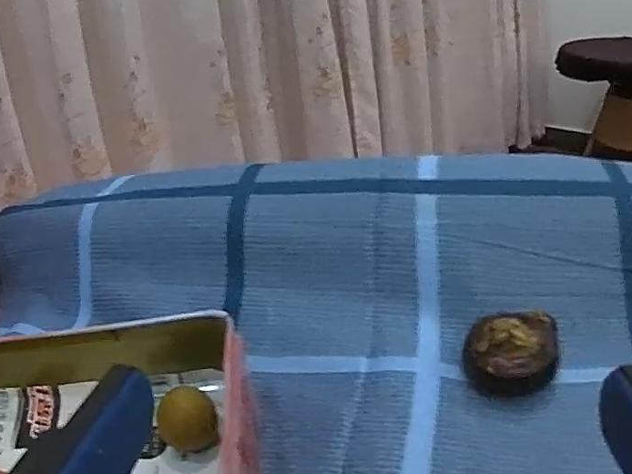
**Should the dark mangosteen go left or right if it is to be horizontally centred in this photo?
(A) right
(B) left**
B

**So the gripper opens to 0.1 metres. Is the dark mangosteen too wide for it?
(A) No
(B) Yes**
A

